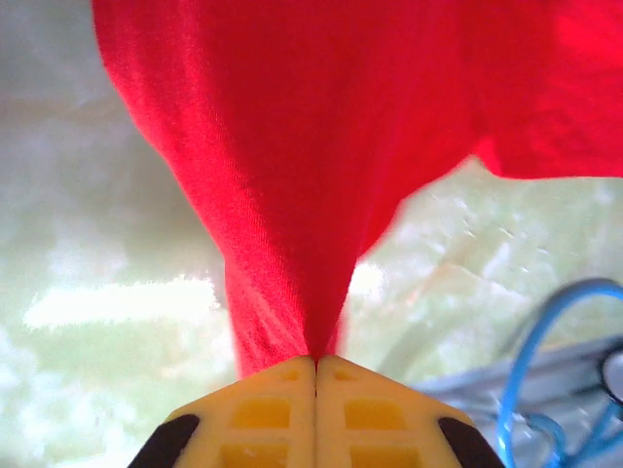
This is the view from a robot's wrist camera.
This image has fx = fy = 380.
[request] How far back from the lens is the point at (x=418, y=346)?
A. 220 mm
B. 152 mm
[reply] A
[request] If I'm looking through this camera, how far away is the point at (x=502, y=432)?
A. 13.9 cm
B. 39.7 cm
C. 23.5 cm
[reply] C
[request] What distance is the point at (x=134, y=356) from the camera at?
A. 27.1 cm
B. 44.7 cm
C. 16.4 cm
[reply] C
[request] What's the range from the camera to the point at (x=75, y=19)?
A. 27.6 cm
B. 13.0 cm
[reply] B
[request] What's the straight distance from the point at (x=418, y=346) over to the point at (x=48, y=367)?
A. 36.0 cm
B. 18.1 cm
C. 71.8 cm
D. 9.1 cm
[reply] B
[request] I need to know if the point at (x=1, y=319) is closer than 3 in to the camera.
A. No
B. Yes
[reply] A
